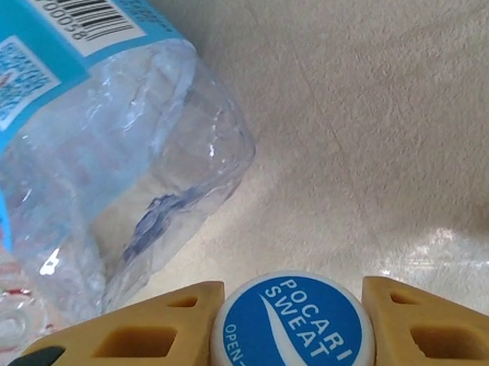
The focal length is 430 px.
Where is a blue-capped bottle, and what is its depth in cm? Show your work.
Position in the image: (292, 335)
Edge pixels: (211, 341), (373, 341)
Size in pixels = 373 - 211 = 162 px
Real size ≈ 2.7 cm
Distance from the camera = focal length · real size / size in pixels = 430 · 2.7 / 162 = 7.2 cm
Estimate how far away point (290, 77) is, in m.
0.101
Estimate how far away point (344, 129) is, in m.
0.101
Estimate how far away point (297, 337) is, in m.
0.071
